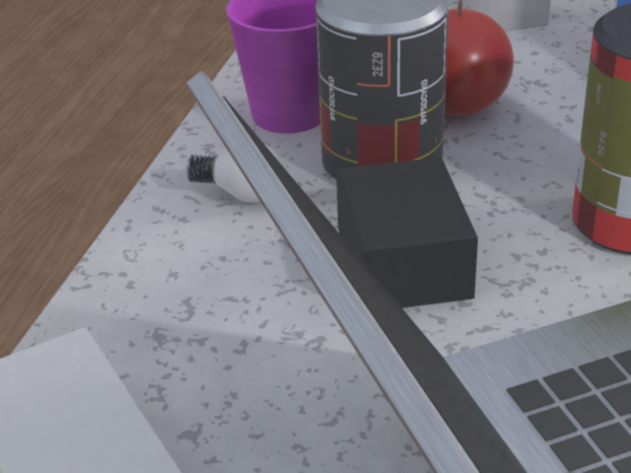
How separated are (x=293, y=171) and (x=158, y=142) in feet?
4.486

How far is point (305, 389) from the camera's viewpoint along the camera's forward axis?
54.8 centimetres

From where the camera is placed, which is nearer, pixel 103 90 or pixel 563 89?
pixel 563 89

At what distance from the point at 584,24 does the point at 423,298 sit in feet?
1.159

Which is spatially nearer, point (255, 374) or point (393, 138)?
point (255, 374)

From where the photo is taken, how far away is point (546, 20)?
0.848 m

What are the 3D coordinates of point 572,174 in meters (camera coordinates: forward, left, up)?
(0.689, -0.154, 0.037)

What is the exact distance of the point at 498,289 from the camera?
0.603 meters

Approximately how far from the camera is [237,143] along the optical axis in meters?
0.376

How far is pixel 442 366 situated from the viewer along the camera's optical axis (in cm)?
45.5

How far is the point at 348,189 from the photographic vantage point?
60.9cm

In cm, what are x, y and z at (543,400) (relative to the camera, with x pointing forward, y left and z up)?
(51.8, -10.3, -7.4)

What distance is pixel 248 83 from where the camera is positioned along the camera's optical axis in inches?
28.64

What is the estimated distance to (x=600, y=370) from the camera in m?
0.532

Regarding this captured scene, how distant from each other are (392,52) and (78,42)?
185.7 cm

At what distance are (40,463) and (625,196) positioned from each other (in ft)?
1.066
